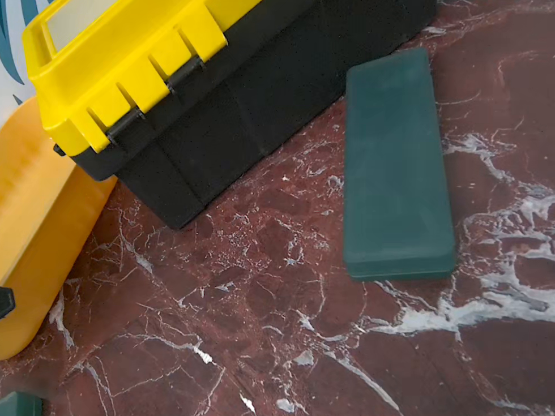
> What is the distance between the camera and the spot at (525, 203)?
~27.6 cm
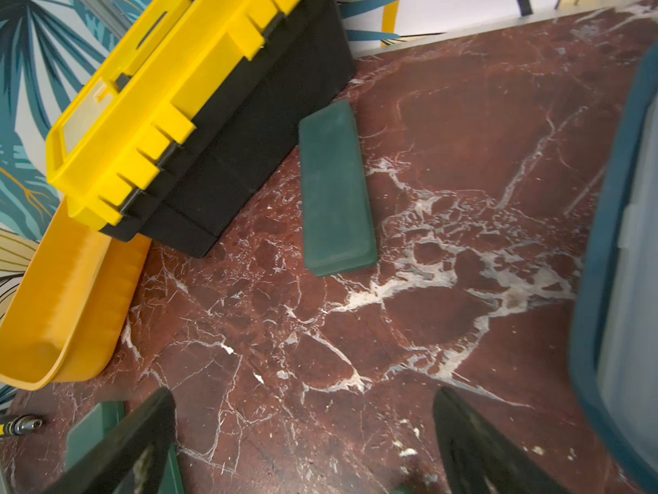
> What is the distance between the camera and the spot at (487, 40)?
~31.8 cm
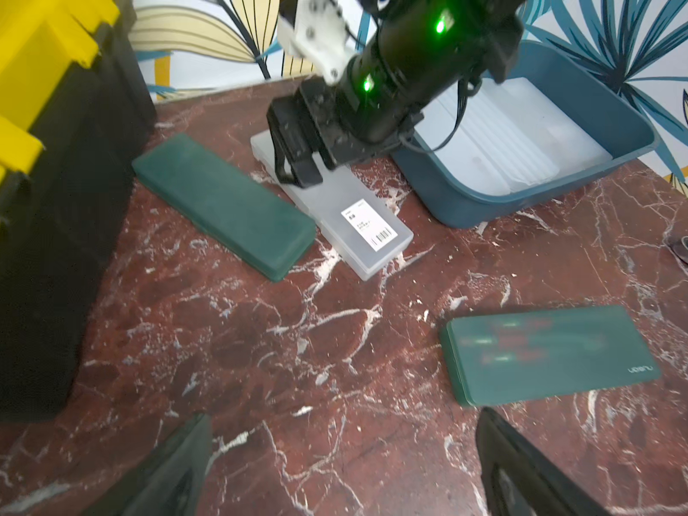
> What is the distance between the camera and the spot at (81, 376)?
~22.7 cm
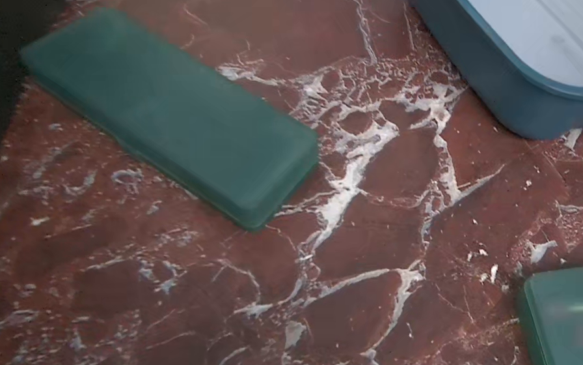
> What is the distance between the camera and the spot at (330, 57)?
~37.2 cm
